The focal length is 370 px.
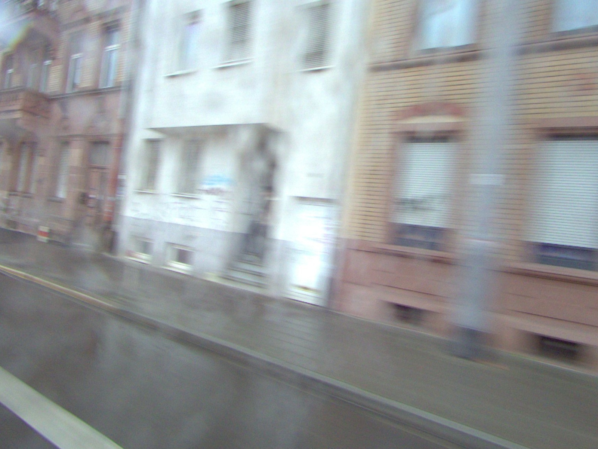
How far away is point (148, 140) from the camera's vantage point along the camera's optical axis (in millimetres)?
10787

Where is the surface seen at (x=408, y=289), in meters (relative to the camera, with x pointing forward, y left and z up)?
(6.30, -1.91, -1.09)

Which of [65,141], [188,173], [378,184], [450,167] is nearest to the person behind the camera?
[450,167]

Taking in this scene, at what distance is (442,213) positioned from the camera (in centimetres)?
628

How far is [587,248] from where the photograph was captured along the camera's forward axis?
5.12 meters

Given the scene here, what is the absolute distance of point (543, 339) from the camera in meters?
5.60

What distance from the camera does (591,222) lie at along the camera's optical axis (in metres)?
5.13

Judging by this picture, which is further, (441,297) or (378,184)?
(378,184)

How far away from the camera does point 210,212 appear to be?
9.07m

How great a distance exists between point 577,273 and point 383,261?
2.88 meters

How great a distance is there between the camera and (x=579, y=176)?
523 cm

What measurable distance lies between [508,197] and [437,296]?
1.90 m

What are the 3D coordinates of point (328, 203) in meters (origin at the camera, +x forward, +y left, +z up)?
(7.47, -0.61, 0.41)

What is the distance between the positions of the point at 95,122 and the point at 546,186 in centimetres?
1281

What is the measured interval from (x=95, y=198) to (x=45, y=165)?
2952 mm

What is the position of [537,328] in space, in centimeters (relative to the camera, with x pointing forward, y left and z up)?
(517, -348, -146)

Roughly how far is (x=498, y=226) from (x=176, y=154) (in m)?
7.98

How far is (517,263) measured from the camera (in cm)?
542

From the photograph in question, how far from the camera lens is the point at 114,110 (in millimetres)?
11761

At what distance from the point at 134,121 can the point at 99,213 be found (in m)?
3.25

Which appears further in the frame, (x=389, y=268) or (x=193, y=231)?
(x=193, y=231)

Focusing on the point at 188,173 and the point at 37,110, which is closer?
the point at 188,173

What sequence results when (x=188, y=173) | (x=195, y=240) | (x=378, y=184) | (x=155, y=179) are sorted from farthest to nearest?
(x=155, y=179), (x=188, y=173), (x=195, y=240), (x=378, y=184)
